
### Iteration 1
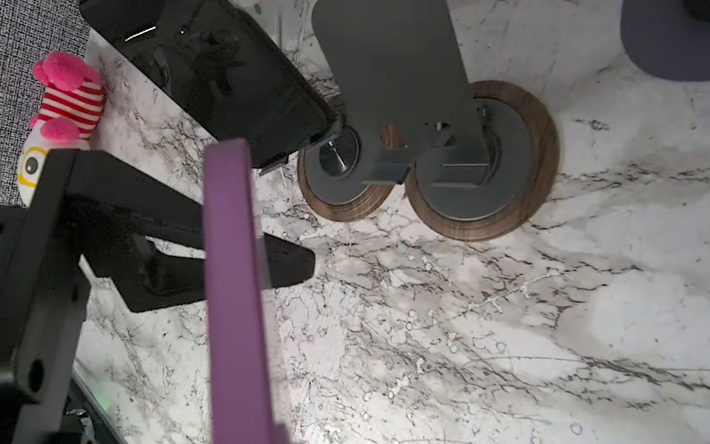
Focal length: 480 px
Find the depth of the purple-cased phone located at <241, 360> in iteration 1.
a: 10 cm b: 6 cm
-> b

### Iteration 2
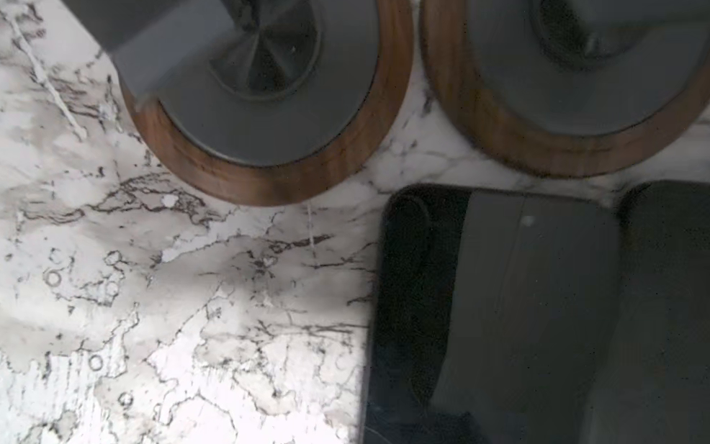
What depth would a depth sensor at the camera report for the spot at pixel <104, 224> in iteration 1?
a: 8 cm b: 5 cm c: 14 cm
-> c
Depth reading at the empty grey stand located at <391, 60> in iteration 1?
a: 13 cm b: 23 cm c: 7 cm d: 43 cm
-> b
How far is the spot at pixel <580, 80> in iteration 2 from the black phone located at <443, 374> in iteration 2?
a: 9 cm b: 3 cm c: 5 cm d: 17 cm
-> a
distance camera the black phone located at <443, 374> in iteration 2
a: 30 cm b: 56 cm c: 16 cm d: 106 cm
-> c
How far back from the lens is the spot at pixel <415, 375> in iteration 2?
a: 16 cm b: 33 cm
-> a
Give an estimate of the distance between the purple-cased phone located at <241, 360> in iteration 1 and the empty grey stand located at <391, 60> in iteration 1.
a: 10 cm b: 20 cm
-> b
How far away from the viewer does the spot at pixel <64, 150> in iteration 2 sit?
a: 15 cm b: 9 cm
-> a
